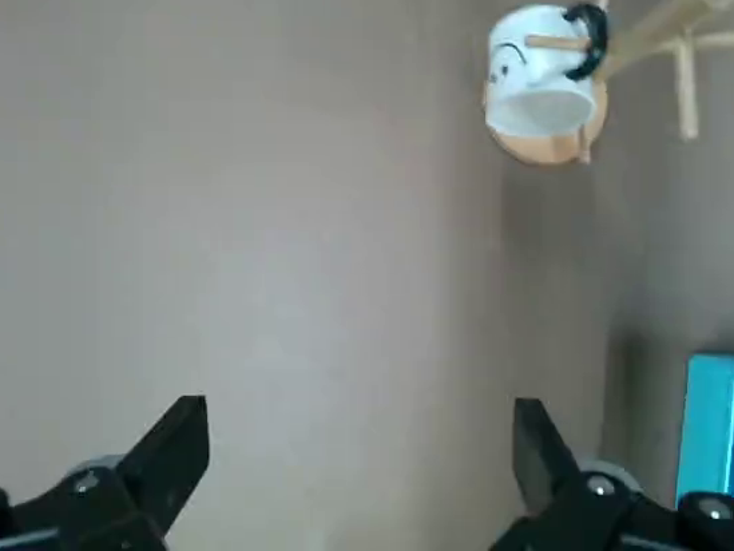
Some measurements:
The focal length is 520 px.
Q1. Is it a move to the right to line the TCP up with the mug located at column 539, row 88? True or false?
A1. True.

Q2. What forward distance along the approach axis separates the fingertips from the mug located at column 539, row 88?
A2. About 30 cm.

